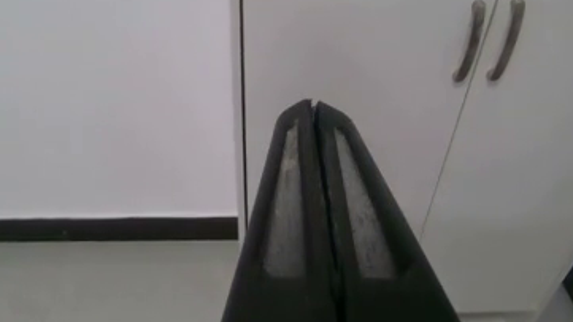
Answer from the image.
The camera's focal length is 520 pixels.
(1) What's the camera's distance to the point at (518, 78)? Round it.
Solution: The distance between the lens and the point at (518, 78) is 54 cm.
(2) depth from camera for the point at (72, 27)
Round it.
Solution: The point at (72, 27) appears at a camera distance of 75 cm.
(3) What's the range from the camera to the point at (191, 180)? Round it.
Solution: The point at (191, 180) is at a depth of 98 cm.
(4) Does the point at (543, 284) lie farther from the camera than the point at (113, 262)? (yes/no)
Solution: no
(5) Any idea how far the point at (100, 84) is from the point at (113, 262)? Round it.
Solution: The Euclidean distance from the point at (100, 84) to the point at (113, 262) measures 40 cm.
